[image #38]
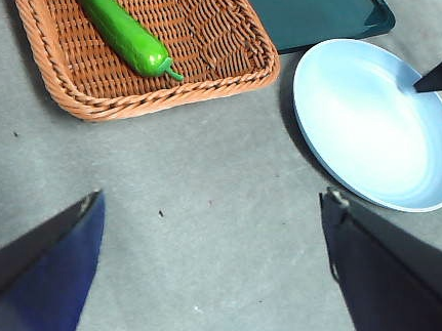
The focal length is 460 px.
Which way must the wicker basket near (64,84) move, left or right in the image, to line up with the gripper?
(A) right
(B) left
A
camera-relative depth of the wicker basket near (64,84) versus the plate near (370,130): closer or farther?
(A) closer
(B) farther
A
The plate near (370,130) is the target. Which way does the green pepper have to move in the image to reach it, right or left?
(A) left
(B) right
B
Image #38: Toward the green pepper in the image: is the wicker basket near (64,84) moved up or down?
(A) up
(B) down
A
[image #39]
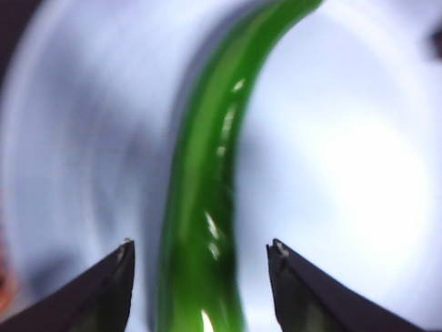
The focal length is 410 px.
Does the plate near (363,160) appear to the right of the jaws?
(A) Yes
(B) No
A
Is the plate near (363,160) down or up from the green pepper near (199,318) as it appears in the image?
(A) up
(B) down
A
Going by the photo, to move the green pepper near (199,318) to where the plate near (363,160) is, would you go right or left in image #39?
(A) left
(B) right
B
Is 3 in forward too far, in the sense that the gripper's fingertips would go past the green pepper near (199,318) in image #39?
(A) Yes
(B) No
A
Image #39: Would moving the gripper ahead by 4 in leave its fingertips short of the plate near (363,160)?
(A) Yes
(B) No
B
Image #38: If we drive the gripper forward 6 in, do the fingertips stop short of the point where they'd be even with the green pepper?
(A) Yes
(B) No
A
